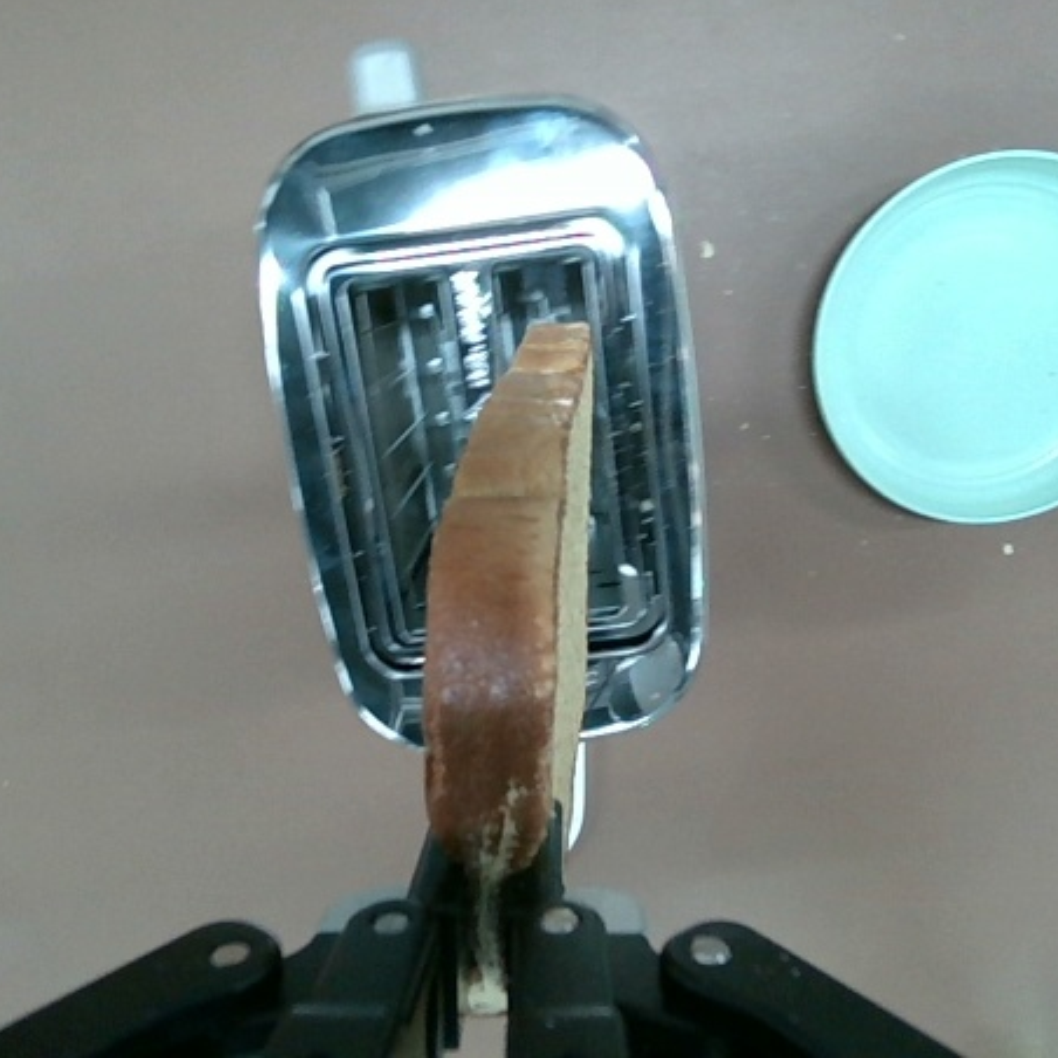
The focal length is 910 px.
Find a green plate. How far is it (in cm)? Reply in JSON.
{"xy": [1000, 321], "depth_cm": 49.9}
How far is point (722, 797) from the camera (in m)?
0.58
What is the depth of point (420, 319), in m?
0.33
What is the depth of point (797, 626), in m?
0.55
